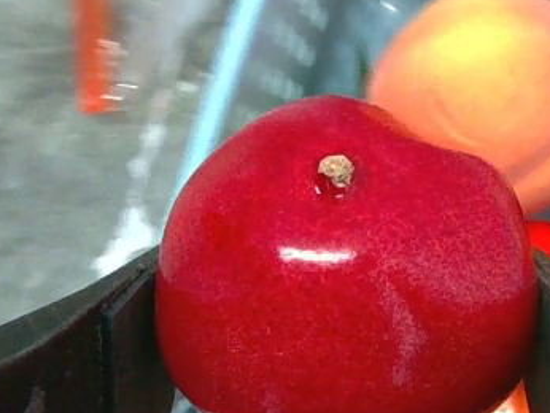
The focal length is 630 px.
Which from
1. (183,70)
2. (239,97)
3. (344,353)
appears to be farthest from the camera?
(183,70)

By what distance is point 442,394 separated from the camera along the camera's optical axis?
3.93 inches

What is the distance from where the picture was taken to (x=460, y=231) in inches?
4.06

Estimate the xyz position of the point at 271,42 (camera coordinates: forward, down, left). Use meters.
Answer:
(0.191, -0.050, 0.001)

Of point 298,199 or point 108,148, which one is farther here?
point 108,148

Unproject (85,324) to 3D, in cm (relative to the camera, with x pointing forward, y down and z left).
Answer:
(9.7, 1.7, 2.7)

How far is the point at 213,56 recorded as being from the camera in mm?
263

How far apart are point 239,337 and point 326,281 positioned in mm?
16

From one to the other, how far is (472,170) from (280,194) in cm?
3.7

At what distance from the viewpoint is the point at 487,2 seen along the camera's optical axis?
0.175 m

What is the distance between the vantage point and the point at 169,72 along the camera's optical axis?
0.877 feet

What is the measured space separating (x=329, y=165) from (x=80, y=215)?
19.6 centimetres

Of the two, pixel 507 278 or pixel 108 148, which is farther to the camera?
pixel 108 148

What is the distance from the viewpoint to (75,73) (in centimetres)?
27.6

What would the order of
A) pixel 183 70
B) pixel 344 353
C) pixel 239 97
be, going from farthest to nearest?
pixel 183 70 > pixel 239 97 > pixel 344 353

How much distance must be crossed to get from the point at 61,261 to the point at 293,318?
205mm

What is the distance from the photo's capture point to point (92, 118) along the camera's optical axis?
0.903ft

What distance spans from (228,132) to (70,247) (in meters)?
0.125

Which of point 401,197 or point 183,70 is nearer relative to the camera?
point 401,197

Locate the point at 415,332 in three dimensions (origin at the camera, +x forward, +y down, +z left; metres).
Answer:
(0.097, 0.020, -0.022)

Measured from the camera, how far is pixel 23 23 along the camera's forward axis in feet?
0.919

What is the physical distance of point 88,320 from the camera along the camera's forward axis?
0.326 ft
